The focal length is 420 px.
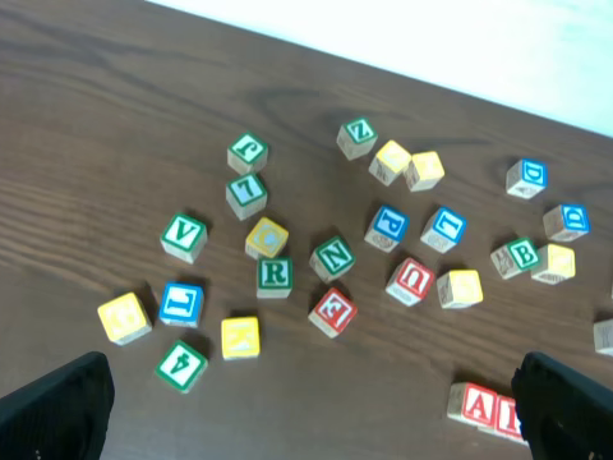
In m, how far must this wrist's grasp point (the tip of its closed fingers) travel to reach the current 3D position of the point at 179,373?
0.263

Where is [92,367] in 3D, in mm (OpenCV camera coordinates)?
(-47, 30, 91)

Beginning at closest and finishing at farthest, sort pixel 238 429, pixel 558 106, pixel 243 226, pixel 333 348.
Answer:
pixel 238 429 → pixel 333 348 → pixel 243 226 → pixel 558 106

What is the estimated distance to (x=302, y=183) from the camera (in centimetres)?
44.1

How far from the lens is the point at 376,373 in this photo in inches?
14.88

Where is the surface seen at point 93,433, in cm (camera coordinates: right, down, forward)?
(-4.7, 4.5, 9.1)

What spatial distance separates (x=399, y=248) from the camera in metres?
0.430

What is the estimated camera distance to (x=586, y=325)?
429 millimetres

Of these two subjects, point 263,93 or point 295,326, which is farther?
point 263,93

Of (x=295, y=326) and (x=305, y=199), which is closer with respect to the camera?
(x=295, y=326)

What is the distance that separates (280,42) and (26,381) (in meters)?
0.442

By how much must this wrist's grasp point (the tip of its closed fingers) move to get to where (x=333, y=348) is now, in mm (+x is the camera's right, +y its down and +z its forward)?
(25, 75, 286)

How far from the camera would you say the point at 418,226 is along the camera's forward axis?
44.3 centimetres

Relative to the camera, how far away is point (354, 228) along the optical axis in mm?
431

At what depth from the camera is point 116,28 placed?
1.586 feet

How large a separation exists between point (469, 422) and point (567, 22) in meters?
0.407

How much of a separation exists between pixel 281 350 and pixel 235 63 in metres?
0.333

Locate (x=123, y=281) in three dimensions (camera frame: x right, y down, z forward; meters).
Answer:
(-0.165, 0.047, 0.375)

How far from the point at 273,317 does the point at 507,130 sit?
37.3cm

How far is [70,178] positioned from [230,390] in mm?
255

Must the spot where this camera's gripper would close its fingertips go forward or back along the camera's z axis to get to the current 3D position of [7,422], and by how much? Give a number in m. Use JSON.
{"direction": "back", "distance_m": 0.027}

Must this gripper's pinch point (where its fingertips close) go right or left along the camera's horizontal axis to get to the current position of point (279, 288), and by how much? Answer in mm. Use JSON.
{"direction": "left", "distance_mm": 24}

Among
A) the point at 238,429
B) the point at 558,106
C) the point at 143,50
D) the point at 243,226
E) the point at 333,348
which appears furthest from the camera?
the point at 558,106

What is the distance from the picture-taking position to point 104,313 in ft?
1.094

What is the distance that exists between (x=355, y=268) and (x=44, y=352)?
0.283 meters

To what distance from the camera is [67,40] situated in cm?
46.6

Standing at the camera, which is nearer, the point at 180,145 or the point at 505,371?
the point at 505,371
